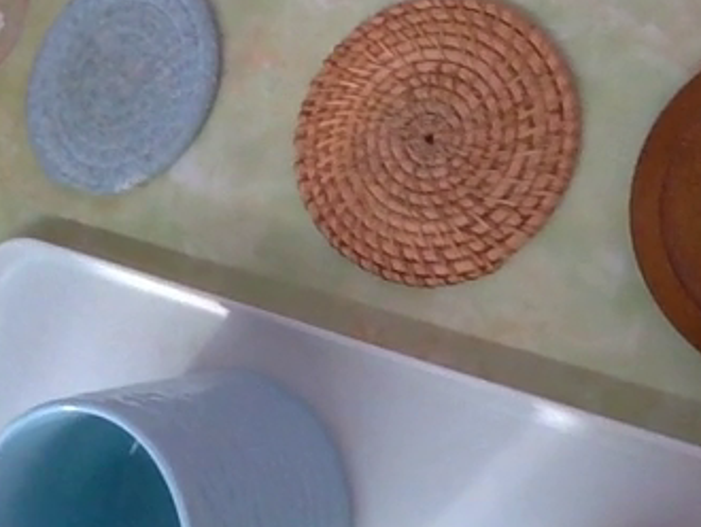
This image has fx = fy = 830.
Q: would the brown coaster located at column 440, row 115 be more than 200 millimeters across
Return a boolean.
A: False
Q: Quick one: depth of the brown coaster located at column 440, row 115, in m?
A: It's roughly 0.299 meters from the lens.
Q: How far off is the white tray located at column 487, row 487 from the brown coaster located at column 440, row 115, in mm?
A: It's about 128 millimeters.
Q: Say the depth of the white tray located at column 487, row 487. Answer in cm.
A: It's 26.9 centimeters away.
